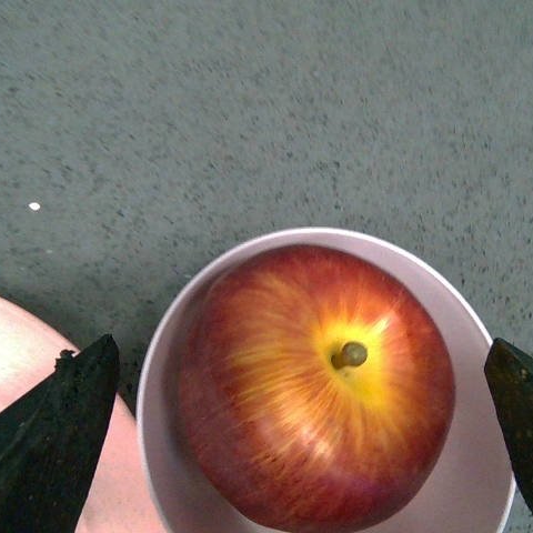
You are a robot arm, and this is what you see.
to point at the apple at (x=317, y=394) how must the gripper move in left right and up down
Answer in cm.
Answer:
0.4cm to the right and 0.8cm down.
